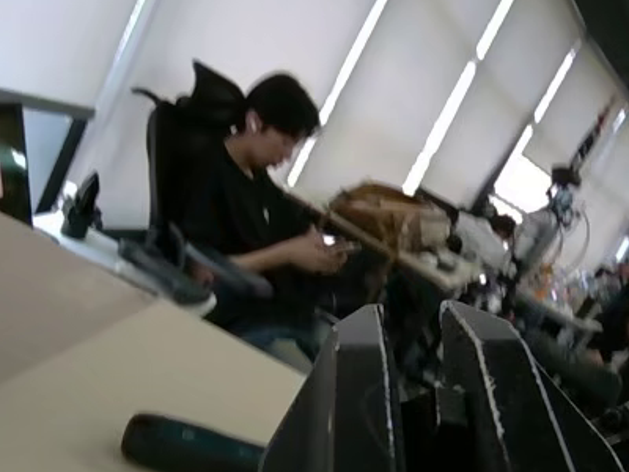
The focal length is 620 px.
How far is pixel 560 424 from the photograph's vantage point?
0.203 feet

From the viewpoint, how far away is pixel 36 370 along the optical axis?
487 millimetres

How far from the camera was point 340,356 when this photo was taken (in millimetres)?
71

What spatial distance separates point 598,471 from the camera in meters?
0.06

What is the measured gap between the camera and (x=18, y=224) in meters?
0.79

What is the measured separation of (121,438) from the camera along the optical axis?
441mm

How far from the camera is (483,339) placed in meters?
0.07

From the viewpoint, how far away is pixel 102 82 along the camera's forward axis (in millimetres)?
1463

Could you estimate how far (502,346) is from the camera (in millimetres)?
74
